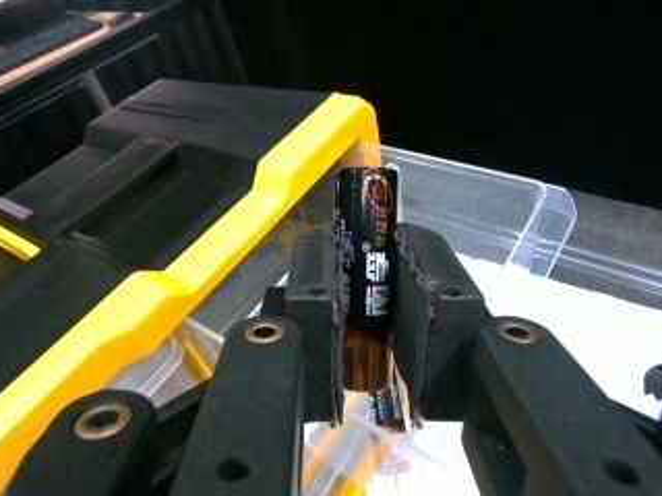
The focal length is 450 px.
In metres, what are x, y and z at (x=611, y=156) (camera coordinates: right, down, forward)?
(0.712, -0.234, 1.147)

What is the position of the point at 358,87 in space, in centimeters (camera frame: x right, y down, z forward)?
(8.7, -49.7, 139.3)

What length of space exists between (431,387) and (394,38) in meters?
1.28

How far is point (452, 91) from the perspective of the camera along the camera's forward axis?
4.080 ft

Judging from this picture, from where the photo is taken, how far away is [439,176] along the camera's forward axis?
19.8 cm

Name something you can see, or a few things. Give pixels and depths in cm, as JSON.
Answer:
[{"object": "battery", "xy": [371, 280], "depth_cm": 9.2}]

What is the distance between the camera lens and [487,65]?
1.13 metres

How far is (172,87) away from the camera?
0.865ft

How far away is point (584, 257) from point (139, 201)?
1.33 meters

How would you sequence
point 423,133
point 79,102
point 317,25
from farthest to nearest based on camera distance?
point 79,102 → point 423,133 → point 317,25

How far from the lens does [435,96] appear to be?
4.194 feet

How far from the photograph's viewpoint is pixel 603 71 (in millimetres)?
1004

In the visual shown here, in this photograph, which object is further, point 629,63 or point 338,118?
point 629,63

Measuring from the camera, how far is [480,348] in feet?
0.23

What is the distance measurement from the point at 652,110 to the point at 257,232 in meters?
1.17

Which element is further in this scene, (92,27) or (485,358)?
(92,27)

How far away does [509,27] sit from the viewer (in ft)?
3.41

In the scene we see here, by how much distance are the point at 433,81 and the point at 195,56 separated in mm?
844
